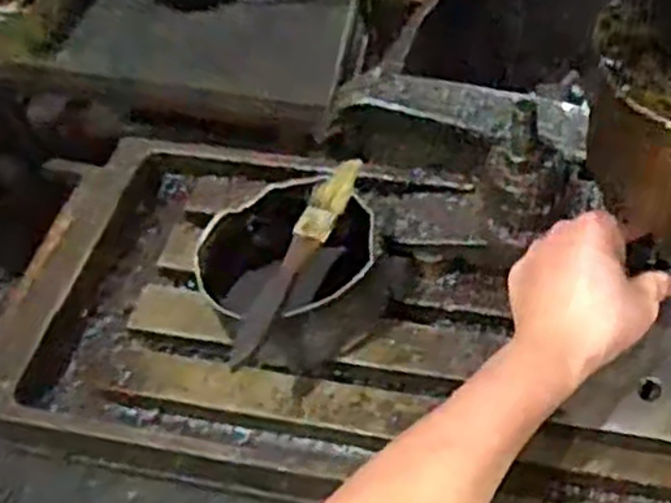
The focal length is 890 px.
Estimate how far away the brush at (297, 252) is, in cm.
51.9
